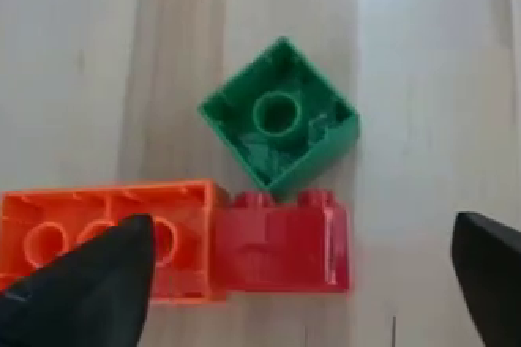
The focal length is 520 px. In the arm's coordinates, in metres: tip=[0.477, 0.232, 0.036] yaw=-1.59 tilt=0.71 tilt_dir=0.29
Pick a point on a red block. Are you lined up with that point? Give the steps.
Red block: pixel (284, 248)
Spot straight below the gripper: (328, 251)
Gap right in the image ≈ -0.011 m
Gap up in the image ≈ 0.002 m
Image right, in the arm's axes = (cos(yaw), sin(yaw)) = (cos(-1.59), sin(-1.59)) = (-0.019, -1.000)
Image up, in the arm's axes = (-sin(yaw), cos(yaw)) = (1.000, -0.019)
Move = gap right × image right + gap up × image up = -0.011 × (-0.019, -1.000) + 0.002 × (1.000, -0.019) = (0.002, 0.011) m
Target = tip + move = (0.477, 0.232) + (0.002, 0.011) = (0.479, 0.243) m
Length of the move = √(0.002² + 0.011²) = 0.011 m
Lined up (within 0.02 m)? 0.011 < 0.02, so yes
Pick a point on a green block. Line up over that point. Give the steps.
Green block: pixel (278, 115)
Spot straight below the gripper: (328, 251)
Gap right in the image ≈ -0.014 m
Gap up in the image ≈ 0.039 m
Image right, in the arm's axes = (cos(yaw), sin(yaw)) = (cos(-1.59), sin(-1.59)) = (-0.019, -1.000)
Image up, in the arm's axes = (-sin(yaw), cos(yaw)) = (1.000, -0.019)
Move = gap right × image right + gap up × image up = -0.014 × (-0.019, -1.000) + 0.039 × (1.000, -0.019) = (0.039, 0.013) m
Target = tip + move = (0.477, 0.232) + (0.039, 0.013) = (0.516, 0.245) m
Length of the move = √(0.039² + 0.013²) = 0.041 m
Lined up already (within 0.02 m)? 0.041 ≥ 0.02, so no
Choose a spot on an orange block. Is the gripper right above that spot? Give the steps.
Orange block: pixel (89, 207)
Spot straight below the gripper: (328, 251)
Gap right in the image ≈ -0.068 m
Gap up in the image ≈ 0.015 m
Image right, in the arm's axes = (cos(yaw), sin(yaw)) = (cos(-1.59), sin(-1.59)) = (-0.019, -1.000)
Image up, in the arm's axes = (-sin(yaw), cos(yaw)) = (1.000, -0.019)
Move = gap right × image right + gap up × image up = -0.068 × (-0.019, -1.000) + 0.015 × (1.000, -0.019) = (0.016, 0.068) m
Target = tip + move = (0.477, 0.232) + (0.016, 0.068) = (0.493, 0.300) m
Length of the move = √(0.016² + 0.068²) = 0.070 m
Lined up (within 0.02 m)? 0.070 ≥ 0.02, so no
